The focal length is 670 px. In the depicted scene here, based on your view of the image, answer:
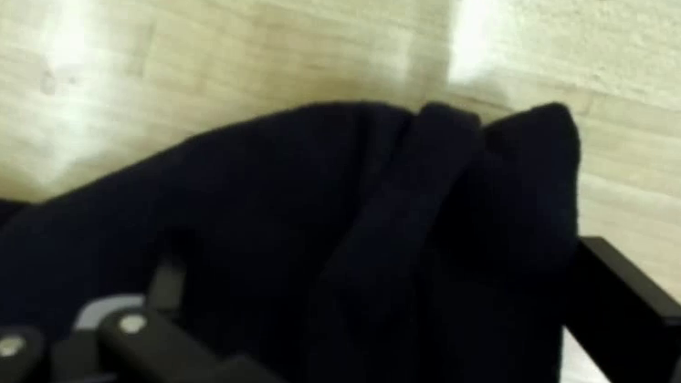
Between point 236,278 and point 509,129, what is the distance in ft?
0.238

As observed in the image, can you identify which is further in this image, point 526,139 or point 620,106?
point 620,106

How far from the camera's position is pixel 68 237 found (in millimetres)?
148

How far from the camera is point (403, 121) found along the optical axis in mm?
158

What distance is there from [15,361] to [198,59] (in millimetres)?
93

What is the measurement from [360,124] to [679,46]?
0.088 m

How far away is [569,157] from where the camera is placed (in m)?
0.161

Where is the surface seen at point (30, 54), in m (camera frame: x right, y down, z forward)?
(-0.078, -0.035, 0.161)

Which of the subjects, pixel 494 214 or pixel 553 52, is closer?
pixel 494 214

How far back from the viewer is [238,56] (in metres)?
0.168

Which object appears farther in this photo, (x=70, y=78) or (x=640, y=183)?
(x=640, y=183)

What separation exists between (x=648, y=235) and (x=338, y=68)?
0.099 metres

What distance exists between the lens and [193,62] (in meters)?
0.167

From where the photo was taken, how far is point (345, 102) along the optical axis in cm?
16.0

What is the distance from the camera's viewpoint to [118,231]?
5.85 inches

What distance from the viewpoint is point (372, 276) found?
146 mm

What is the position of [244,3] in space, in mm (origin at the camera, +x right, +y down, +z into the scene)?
(-24, -47, 164)

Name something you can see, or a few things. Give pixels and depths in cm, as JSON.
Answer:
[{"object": "dark cloth", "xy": [314, 224], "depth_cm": 15.7}]
